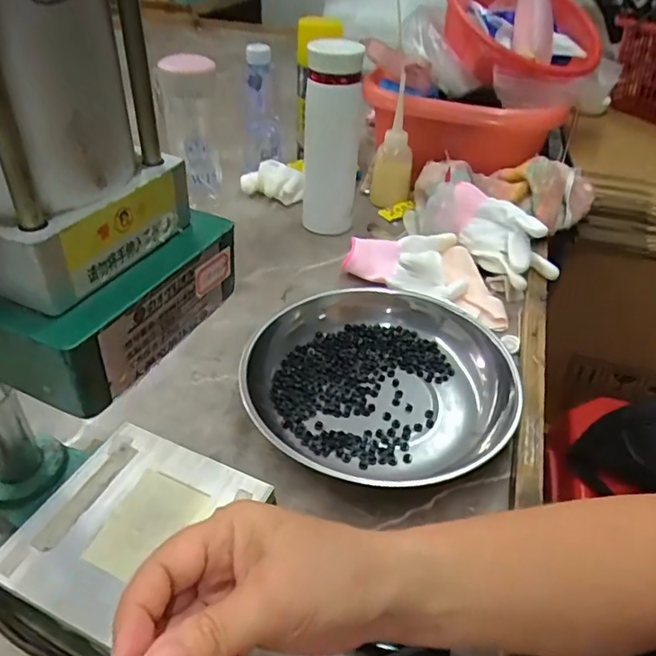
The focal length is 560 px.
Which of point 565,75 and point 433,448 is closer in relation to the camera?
point 433,448

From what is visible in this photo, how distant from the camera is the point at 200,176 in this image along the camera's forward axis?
723mm

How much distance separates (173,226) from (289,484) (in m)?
0.251

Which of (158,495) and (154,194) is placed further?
(158,495)

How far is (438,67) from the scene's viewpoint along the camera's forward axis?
0.694 metres

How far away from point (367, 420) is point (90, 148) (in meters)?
0.339

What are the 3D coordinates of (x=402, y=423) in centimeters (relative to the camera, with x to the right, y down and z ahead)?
(6.3, 8.0, 46.6)

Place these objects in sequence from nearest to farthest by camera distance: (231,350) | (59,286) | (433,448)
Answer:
(59,286) < (433,448) < (231,350)

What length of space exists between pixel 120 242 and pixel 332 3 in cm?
144.4

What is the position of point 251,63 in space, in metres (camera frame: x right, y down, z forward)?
(-0.101, -0.348, 0.734)

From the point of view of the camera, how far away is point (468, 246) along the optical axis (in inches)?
24.98

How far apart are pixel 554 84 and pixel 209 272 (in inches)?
25.11

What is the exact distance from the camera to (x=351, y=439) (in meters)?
0.450

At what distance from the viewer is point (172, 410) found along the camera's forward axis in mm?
471

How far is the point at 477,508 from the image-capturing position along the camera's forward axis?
41.2cm

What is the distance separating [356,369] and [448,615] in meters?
0.271

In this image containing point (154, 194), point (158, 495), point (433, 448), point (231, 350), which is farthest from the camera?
point (231, 350)

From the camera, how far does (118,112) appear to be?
0.612ft

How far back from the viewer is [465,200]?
2.131 feet

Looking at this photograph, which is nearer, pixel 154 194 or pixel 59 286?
pixel 59 286

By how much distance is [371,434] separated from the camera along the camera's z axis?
45.5 centimetres

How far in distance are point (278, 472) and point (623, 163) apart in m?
0.606

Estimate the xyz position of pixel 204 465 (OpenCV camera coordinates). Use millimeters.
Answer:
(-82, 92, 373)
